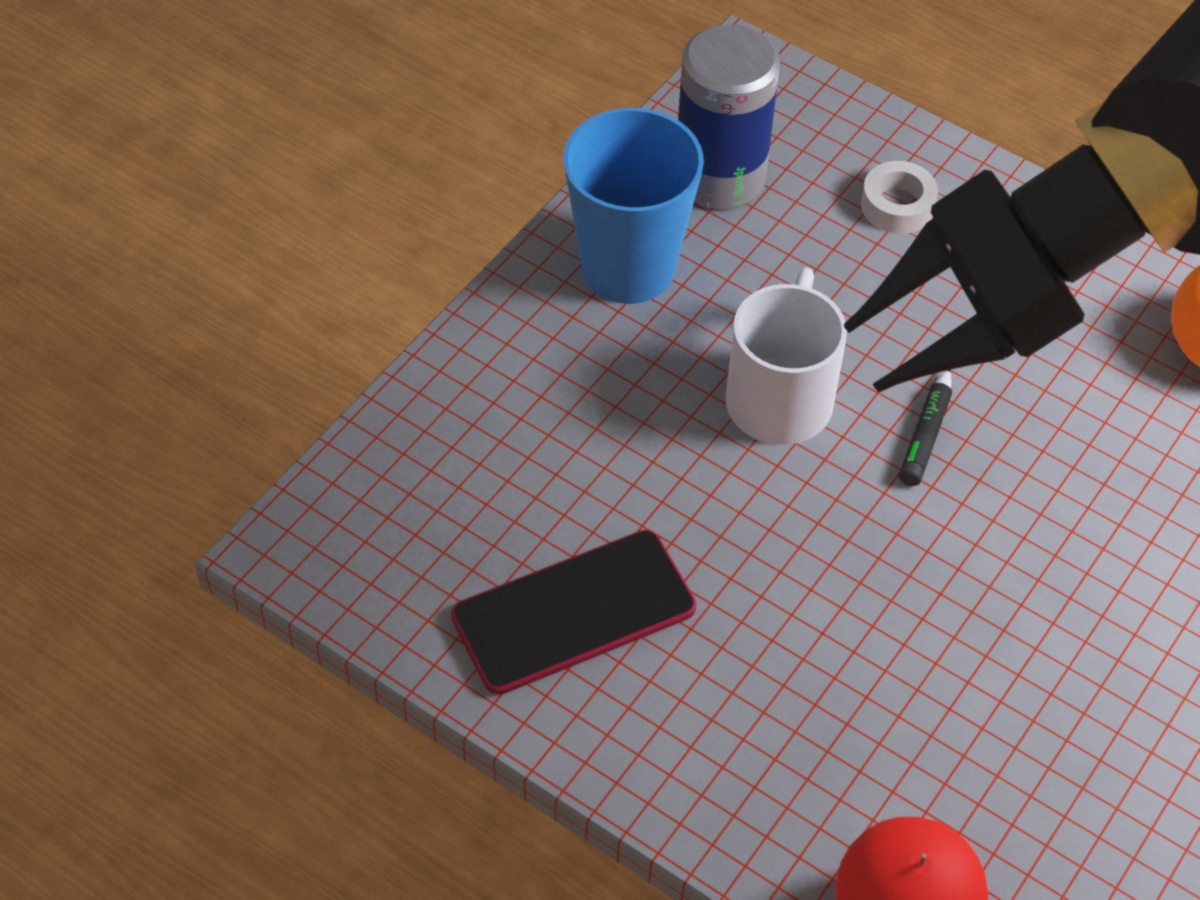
the surface at (524,593)-the surface at (628,19) closer to camera = The surface at (524,593)
farther item, the mug seen at (785,342) vs the surface at (324,222) = The surface at (324,222)
viewer distance to the can seen at (730,110) = 4.6 feet
depth at the surface at (115,682) = 6.9 feet
the marker seen at (926,431) range from camera = 4.5 feet
closer one (the surface at (898,533), the surface at (1100,149)) = The surface at (1100,149)
